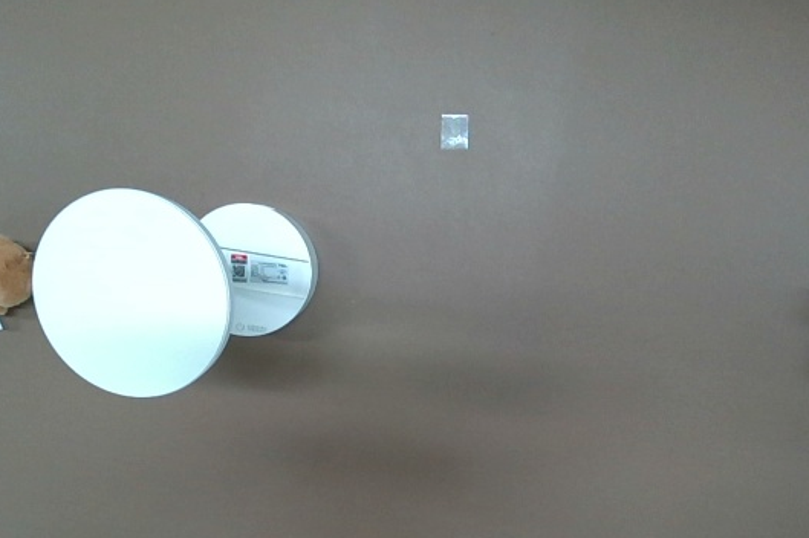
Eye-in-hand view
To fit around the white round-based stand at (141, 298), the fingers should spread 10.6 cm.
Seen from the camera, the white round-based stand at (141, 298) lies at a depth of 32.8 cm.
